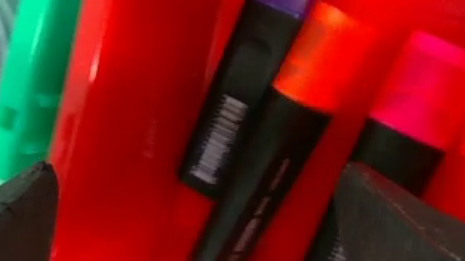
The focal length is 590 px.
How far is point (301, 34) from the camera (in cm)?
19.6
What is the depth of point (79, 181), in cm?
16.6
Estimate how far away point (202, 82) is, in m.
0.223
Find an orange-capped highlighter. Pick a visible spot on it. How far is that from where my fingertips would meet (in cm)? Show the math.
Where the fingertips would meet: at (196, 175), depth ~ 14.9 cm
Orange-capped highlighter: at (307, 91), depth ~ 19.2 cm
Forward = object depth - fingertip depth = 19.2 - 14.9 = 4.3 cm
Right of the fingertips ~ 3.6 cm
Down from the fingertips ~ -2.1 cm
Total distance = sqrt(forward**2 + right**2 + down**2) = sqrt(4.3**2 + 3.6**2 + (-2.1)**2) = 6.0 cm
